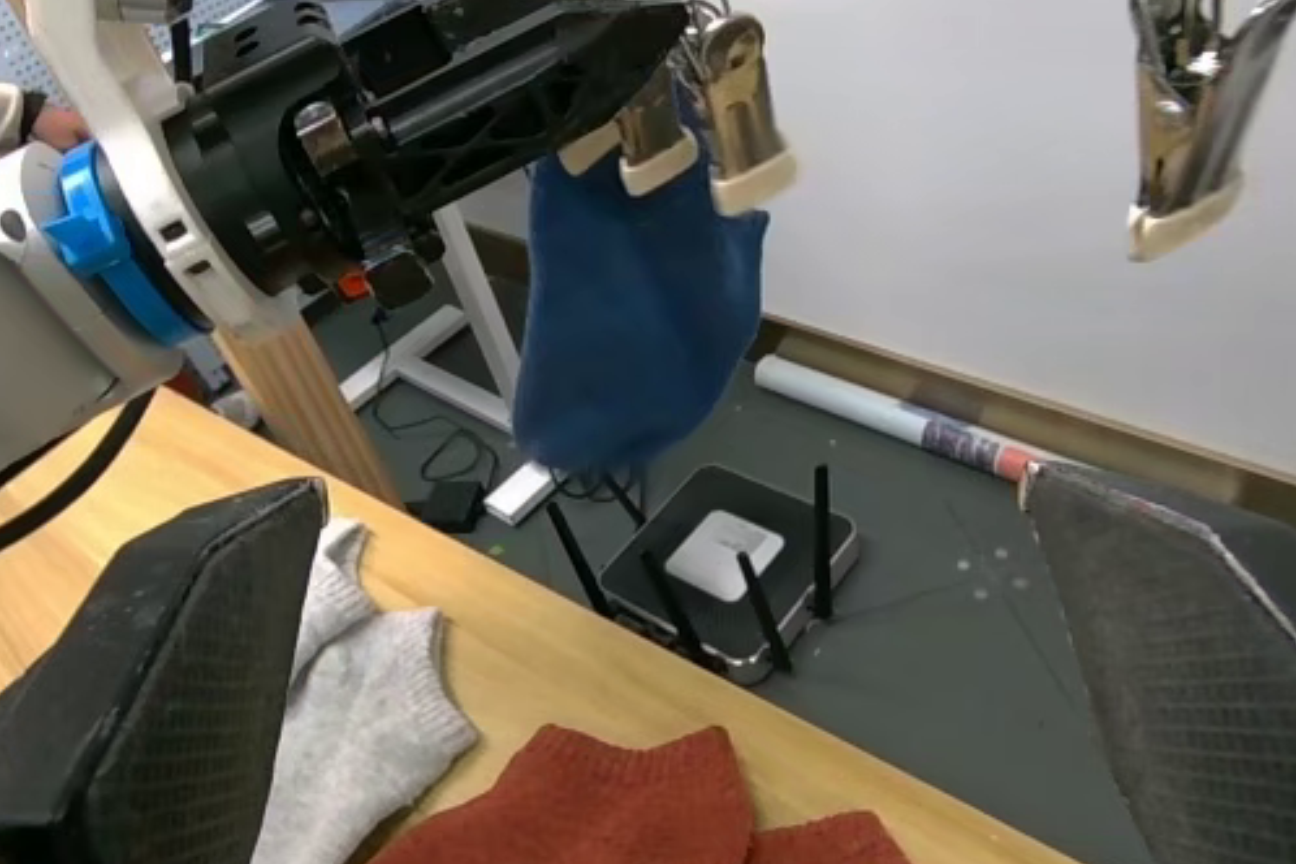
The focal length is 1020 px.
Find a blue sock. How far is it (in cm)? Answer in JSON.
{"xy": [644, 321], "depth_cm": 30.1}
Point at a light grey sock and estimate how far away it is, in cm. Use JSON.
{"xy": [370, 724], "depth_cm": 36.9}
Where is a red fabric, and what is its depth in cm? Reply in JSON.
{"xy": [597, 852], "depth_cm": 30.8}
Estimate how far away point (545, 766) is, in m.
0.338
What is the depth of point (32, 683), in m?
0.066
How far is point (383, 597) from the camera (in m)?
0.434
